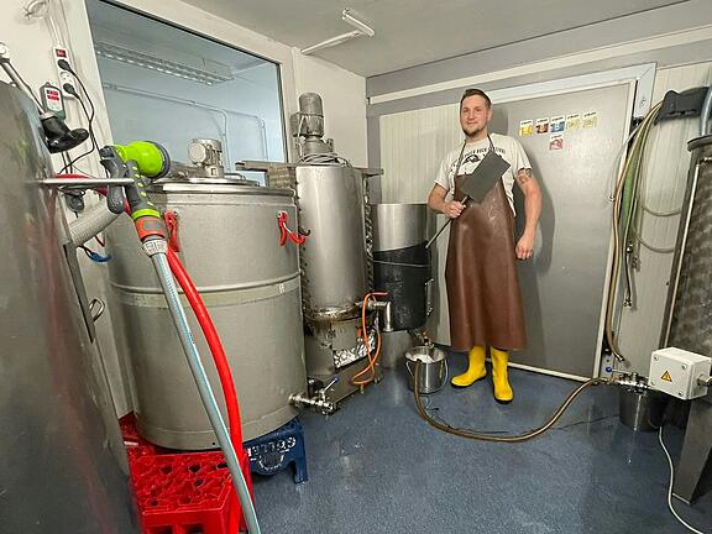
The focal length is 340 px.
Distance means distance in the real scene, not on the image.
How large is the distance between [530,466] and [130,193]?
1.58 meters

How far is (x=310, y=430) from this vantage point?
164 cm

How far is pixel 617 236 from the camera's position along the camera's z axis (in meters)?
1.67

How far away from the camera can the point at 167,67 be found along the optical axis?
2197 mm

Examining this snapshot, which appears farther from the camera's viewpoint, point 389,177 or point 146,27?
point 389,177

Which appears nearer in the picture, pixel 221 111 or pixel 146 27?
pixel 146 27

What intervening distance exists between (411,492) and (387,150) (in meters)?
2.11

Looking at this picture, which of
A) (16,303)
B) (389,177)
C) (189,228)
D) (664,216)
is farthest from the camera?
(389,177)

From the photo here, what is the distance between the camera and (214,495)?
0.97 meters

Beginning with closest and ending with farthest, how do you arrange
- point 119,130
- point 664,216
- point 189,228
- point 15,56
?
point 189,228
point 15,56
point 664,216
point 119,130

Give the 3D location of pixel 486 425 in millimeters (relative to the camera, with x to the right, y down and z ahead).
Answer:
(636, 761, 1560)

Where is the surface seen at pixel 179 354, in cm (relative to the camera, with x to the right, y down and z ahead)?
(-53, 27, 111)

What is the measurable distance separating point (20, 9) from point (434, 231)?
204 cm

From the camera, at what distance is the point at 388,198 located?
2.56m

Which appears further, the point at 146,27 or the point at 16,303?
the point at 146,27

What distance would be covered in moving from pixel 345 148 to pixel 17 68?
5.19 ft

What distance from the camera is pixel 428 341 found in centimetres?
199

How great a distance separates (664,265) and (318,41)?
7.48 feet

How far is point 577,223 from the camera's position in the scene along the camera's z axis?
1.82m

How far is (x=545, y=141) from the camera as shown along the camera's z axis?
1.85 meters

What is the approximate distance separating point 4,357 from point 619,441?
1.93 meters

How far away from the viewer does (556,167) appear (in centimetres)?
184

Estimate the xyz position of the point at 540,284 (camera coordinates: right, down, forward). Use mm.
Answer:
(1152, 109, 1967)
